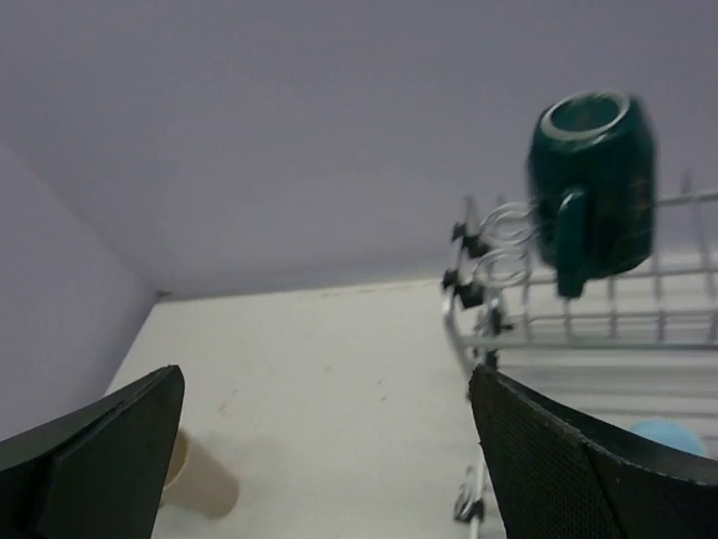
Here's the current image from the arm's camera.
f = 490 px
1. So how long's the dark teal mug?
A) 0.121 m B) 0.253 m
A
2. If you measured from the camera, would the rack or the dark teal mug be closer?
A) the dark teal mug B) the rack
A
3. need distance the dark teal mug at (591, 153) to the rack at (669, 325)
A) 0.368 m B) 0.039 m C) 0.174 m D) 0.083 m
A
